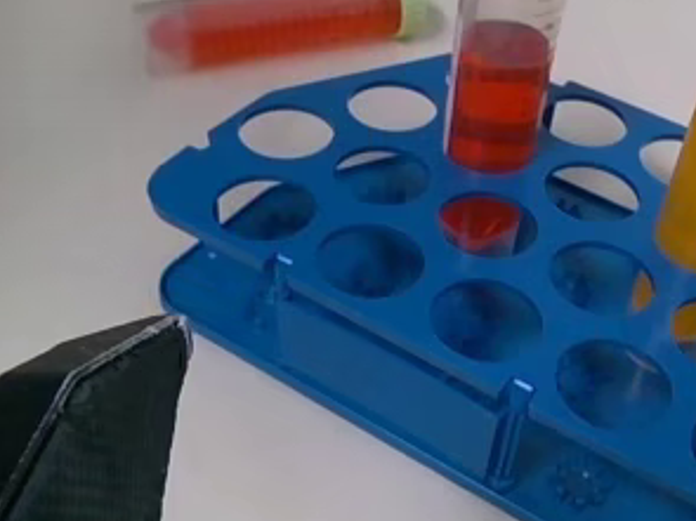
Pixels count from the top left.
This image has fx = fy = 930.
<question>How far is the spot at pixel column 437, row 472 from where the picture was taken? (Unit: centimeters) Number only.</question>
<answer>25.0</answer>
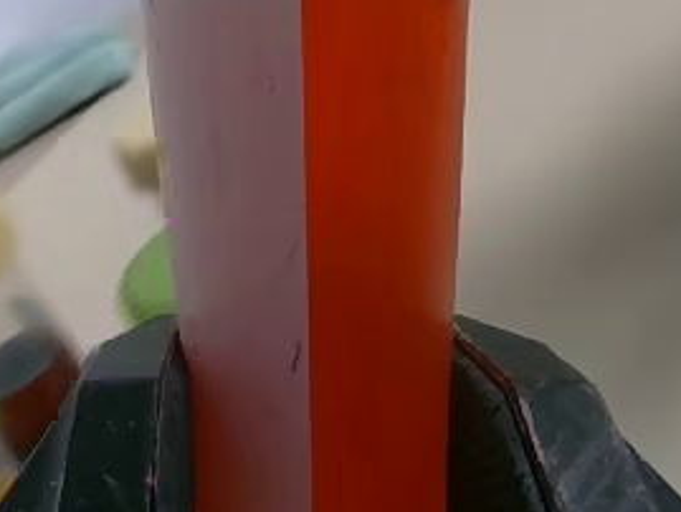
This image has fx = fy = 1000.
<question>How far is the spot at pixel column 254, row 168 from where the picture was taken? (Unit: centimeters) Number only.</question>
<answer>7.6</answer>
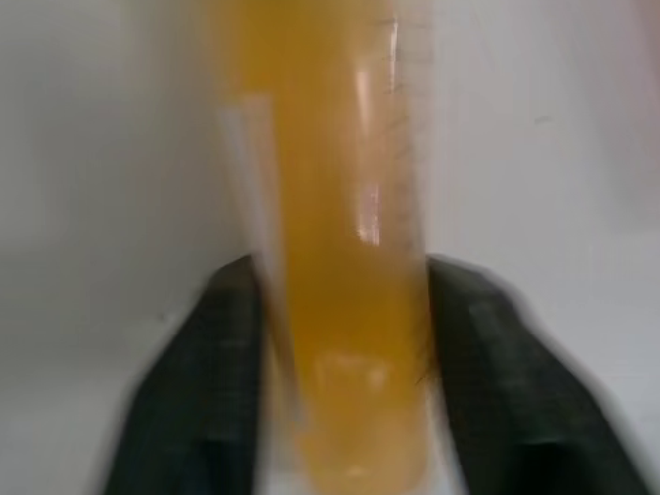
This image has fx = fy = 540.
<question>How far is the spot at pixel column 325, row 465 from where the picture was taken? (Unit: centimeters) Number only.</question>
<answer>10.2</answer>
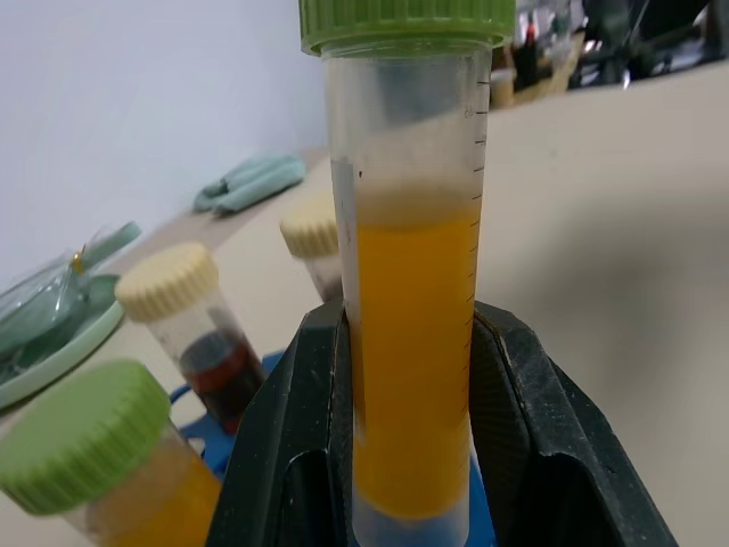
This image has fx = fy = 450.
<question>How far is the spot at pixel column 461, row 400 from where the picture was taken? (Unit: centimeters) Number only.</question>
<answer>8.6</answer>
